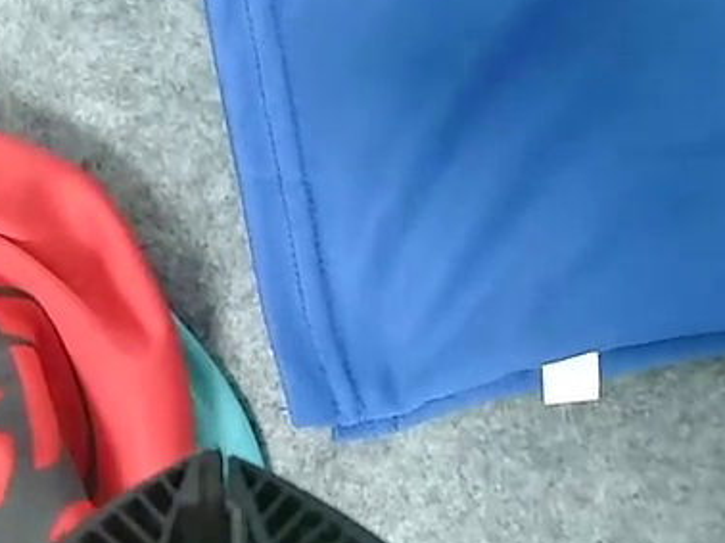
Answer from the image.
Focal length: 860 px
### Find the distance between the teal shirt at x=221, y=419 and the white tag at x=568, y=380.
(a) 0.015 m
(b) 0.027 m
(c) 0.095 m
(d) 0.051 m
c

### How much distance separates the camera from the surface at x=254, y=261?
(a) 0.067 m
(b) 0.035 m
(c) 0.126 m
(d) 0.240 m
d

### Find the distance between the white tag at x=568, y=380 and the camera.
(a) 0.056 m
(b) 0.239 m
(c) 0.116 m
b

